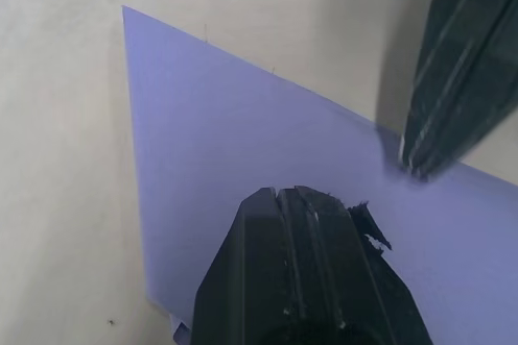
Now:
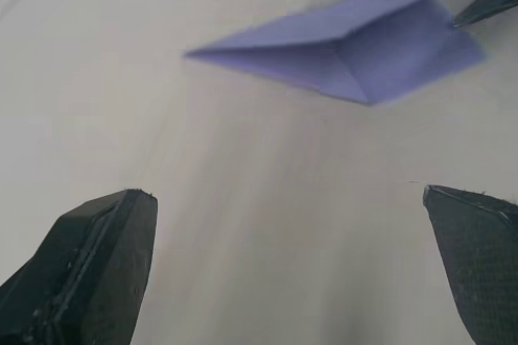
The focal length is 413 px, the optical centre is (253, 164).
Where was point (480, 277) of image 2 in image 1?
on the gripper
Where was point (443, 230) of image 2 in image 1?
on the gripper
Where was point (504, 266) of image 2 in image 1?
on the gripper
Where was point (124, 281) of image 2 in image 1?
on the gripper
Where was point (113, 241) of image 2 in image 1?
on the gripper
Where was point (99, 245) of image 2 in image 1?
on the gripper
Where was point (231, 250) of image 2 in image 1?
out of view
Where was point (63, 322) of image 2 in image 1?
on the gripper
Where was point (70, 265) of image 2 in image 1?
on the gripper
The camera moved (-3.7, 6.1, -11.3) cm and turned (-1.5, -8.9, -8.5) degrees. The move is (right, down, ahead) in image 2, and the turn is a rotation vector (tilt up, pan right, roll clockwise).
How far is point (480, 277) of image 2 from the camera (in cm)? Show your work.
In image 1: it moves with the camera, so can't triangulate
Estimated depth ≈ 7.7 cm
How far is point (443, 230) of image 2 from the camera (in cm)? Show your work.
In image 1: it moves with the camera, so can't triangulate
Estimated depth ≈ 9.4 cm
